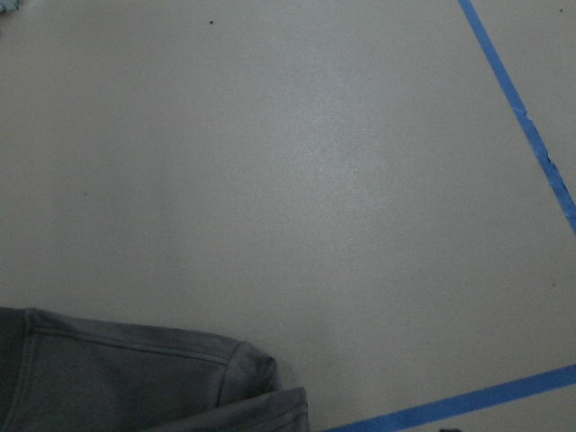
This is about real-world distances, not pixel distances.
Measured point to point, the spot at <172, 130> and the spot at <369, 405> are 0.233 m apart.
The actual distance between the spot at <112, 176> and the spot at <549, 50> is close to 0.360 m.
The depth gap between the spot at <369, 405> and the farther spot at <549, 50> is 0.095 m.
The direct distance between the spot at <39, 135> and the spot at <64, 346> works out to 0.162 m.
